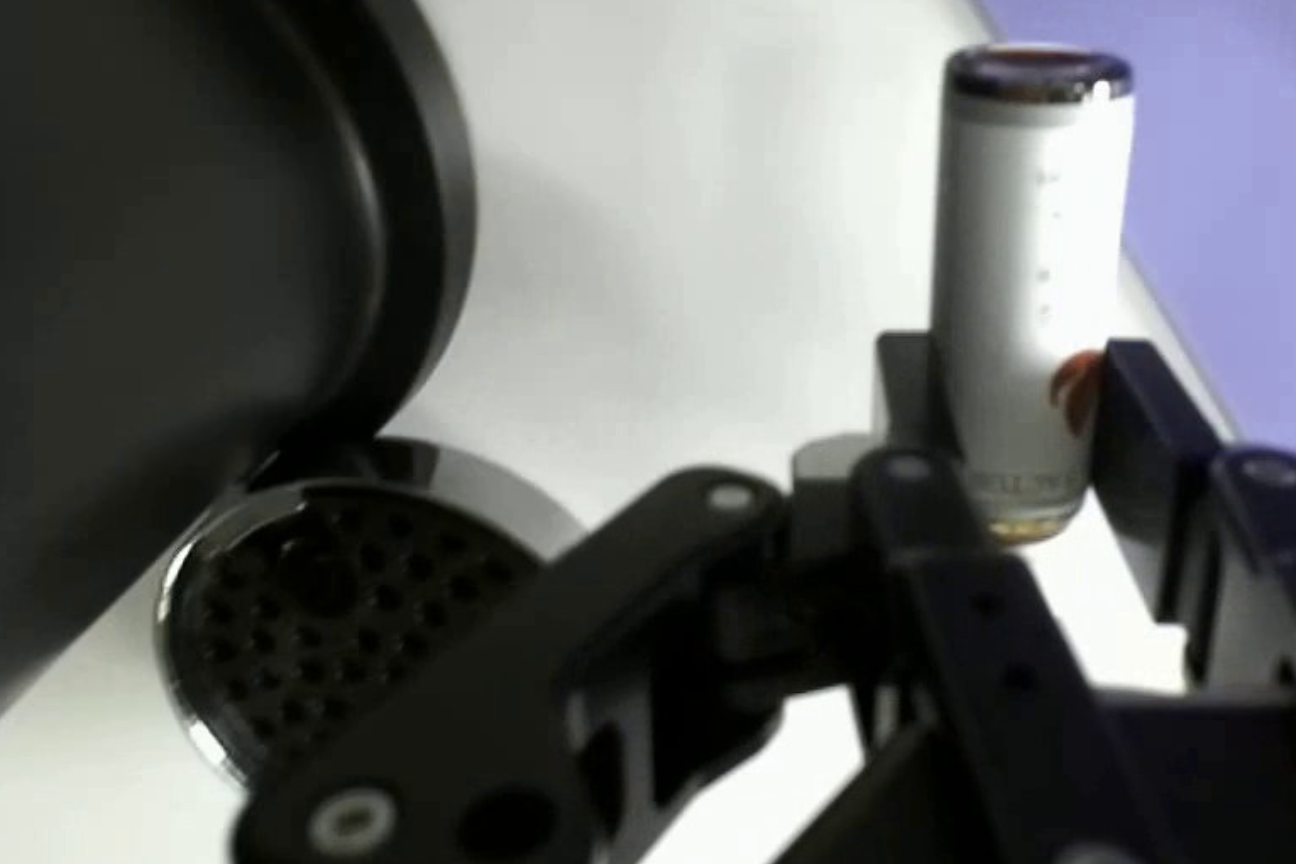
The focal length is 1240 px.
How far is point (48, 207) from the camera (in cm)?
15.5
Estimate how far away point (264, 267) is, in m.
0.19
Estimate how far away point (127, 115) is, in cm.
17.0
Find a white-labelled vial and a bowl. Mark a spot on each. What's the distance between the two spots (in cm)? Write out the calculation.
White-labelled vial: at (1034, 222), depth ≈ 14.5 cm
Bowl: at (342, 612), depth ≈ 22.5 cm
Offset in the image plane ≈ 12.9 cm
Depth offset = 22.5 - 14.5 = 8.0 cm
Total distance = √(offset in the image plane² + depth offset²) = √(12.9² + 8.0²) = 15.2 cm
